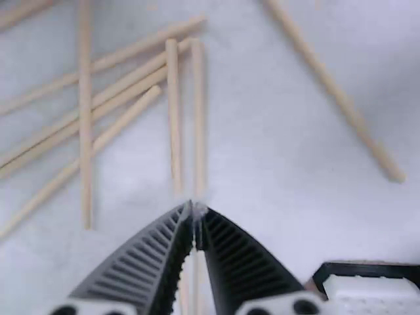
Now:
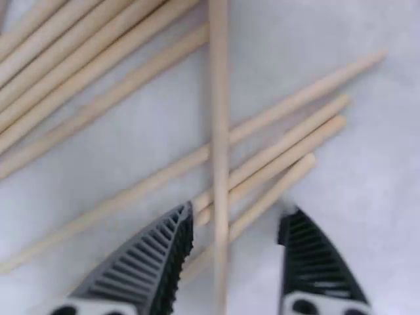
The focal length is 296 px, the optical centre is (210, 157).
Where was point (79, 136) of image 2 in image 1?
out of view
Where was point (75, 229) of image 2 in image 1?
out of view
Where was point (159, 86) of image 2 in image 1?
[52, 16]
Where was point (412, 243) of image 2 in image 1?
[237, 175]
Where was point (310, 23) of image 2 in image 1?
out of view
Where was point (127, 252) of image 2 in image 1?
on the gripper
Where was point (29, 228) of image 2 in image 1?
out of view
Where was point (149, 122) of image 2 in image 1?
[42, 44]
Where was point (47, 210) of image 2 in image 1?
out of view
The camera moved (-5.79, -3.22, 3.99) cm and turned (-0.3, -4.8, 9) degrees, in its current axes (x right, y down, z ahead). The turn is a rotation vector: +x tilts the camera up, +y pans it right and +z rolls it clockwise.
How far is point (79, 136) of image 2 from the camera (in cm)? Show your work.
Same point in image 1: out of view, so can't triangulate
Estimated depth ≈ 12.9 cm
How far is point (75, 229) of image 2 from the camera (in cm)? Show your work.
Same point in image 1: out of view, so can't triangulate
Estimated depth ≈ 14.4 cm
